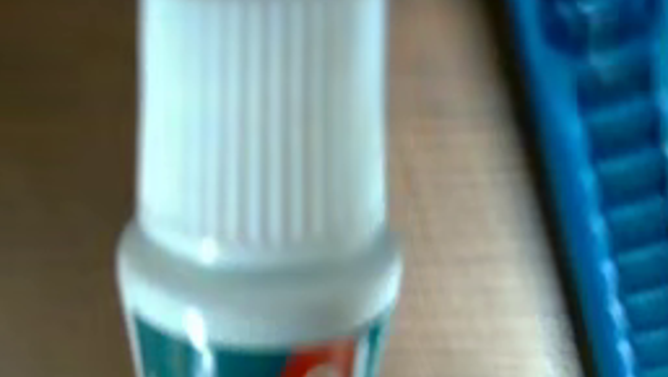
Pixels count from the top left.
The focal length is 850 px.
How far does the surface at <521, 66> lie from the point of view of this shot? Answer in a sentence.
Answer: That's 75 mm.
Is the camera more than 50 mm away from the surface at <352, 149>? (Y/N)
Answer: Y
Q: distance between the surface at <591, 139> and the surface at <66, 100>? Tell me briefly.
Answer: Roughly 46 mm.
